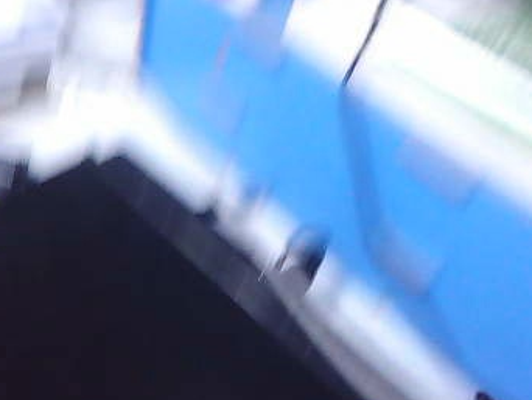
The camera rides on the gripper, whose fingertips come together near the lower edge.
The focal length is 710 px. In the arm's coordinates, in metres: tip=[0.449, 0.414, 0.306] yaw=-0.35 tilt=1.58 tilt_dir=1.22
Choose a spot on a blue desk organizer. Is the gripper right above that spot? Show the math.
Blue desk organizer: at (427, 232)
Where the gripper would land: below the picture
Gap right in the picture ≈ 0.113 m
Gap up in the picture ≈ 0.216 m
Picture right, in the arm's axes = (cos(yaw), sin(yaw)) = (cos(-0.35), sin(-0.35)) = (0.939, -0.343)
Picture up, in the arm's axes = (-sin(yaw), cos(yaw)) = (0.343, 0.939)
Move = gap right * picture right + gap up * picture up = 0.113 * (0.939, -0.343) + 0.216 * (0.343, 0.939) = (0.180, 0.164) m
Goal = tip + move = (0.449, 0.414) + (0.180, 0.164) = (0.629, 0.578) m
Distance to move = sqrt(0.180^2 + 0.164^2) = 0.244 m
Lined up (within 0.02 m)? 0.244 >= 0.02, so no
